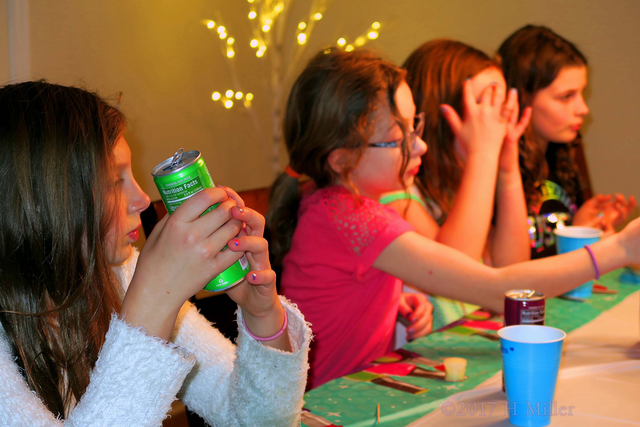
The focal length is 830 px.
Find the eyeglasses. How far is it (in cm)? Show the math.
Location: (409, 136)
Opposite edges: (369, 146), (424, 124)
Size in the image = √((424 − 369)² + (146 − 124)²) = 59 px
Physical size ≈ 9.4 cm
Distance = focal length × physical size ÷ size in the image = 830 × 9.4 ÷ 59 = 132.2 cm
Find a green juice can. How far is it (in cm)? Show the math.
Location: (184, 187)
Opposite edges: (171, 157), (233, 284)
Size in the image = √((233 − 171)² + (284 − 157)²) = 141 px
Physical size ≈ 13.2 cm
Distance = focal length × physical size ÷ size in the image = 830 × 13.2 ÷ 141 = 77.7 cm
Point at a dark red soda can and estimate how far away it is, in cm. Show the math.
Location: (523, 310)
Opposite edges: (502, 390), (529, 289)
Size in the image = √((529 − 502)² + (390 − 289)²) = 105 px
Physical size ≈ 11.9 cm
Distance = focal length × physical size ÷ size in the image = 830 × 11.9 ÷ 105 = 94.1 cm
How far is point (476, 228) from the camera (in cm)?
140.3
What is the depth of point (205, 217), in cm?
76.1
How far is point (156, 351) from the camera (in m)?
0.754
